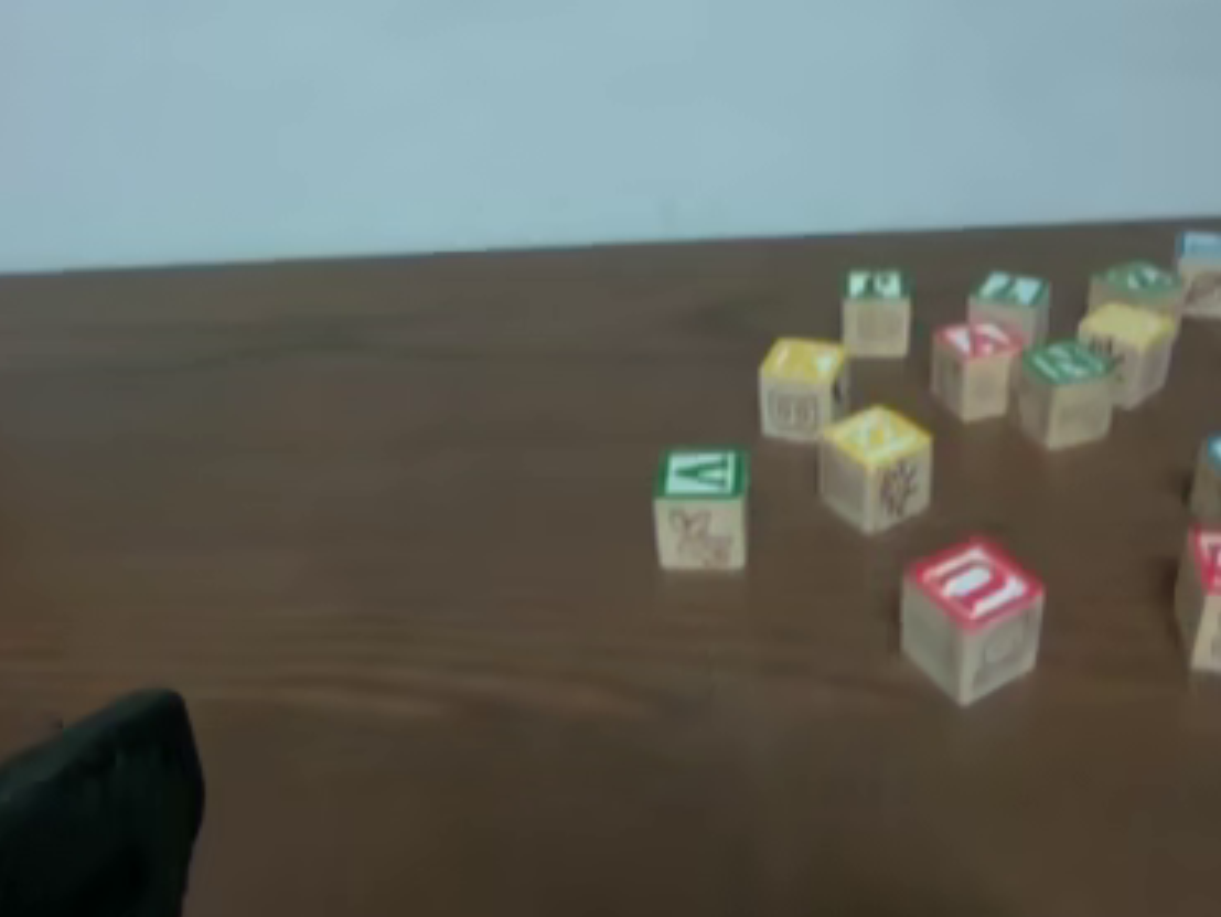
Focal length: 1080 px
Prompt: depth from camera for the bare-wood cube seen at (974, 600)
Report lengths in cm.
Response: Around 30.8 centimeters.

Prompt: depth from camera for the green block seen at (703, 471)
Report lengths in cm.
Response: Around 37.2 centimeters.

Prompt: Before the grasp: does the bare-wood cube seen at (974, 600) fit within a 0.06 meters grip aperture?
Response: Yes.

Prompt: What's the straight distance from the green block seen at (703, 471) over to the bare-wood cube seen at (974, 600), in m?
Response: Around 0.105 meters.

